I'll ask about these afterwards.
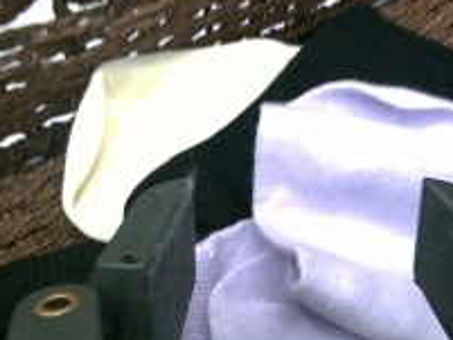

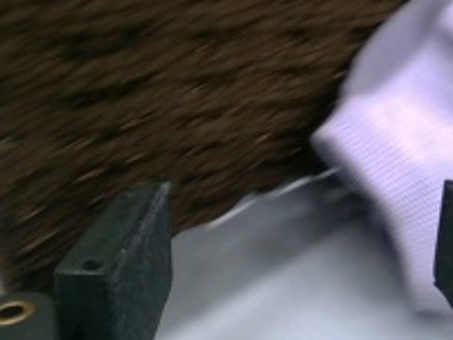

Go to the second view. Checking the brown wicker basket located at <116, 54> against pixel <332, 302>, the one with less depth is the brown wicker basket located at <116, 54>.
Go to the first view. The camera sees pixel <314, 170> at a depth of 13 cm.
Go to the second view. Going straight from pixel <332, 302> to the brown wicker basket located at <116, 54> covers 10 cm.
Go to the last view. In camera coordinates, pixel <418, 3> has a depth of 16 cm.
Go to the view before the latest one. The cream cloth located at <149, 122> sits 17 cm from the camera.
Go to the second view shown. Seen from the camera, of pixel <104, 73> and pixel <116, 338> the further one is pixel <104, 73>.
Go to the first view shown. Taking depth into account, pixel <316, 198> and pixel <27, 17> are 10 cm apart.
